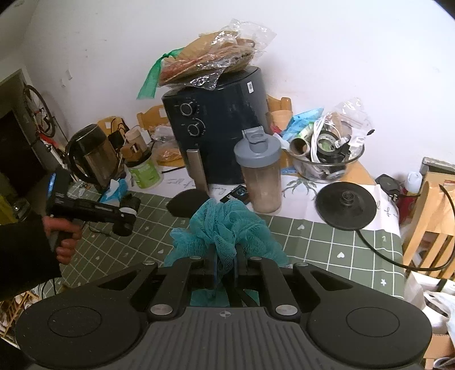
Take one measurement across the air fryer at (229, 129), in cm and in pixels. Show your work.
Actual span ~ 23.6 cm
Edges: (178, 145), (266, 118)
Span in the image = sqrt((266 - 178)**2 + (145 - 118)**2) = 92 px
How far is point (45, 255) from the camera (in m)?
0.253
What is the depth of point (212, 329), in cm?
5.2
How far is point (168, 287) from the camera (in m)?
0.073
